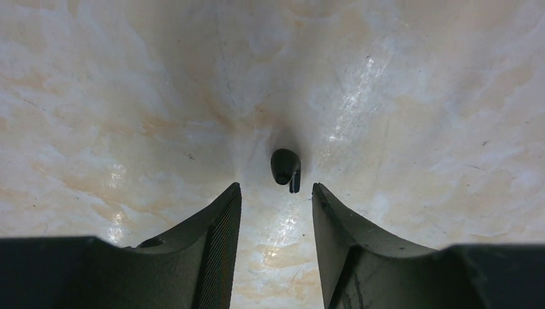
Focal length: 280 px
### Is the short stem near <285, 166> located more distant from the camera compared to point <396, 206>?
Nope

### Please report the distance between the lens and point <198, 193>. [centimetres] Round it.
16 centimetres

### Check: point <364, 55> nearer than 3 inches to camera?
Nope

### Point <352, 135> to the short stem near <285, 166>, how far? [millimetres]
39 millimetres

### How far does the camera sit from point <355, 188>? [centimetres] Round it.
17 centimetres

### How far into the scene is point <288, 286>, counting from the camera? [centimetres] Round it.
22 centimetres

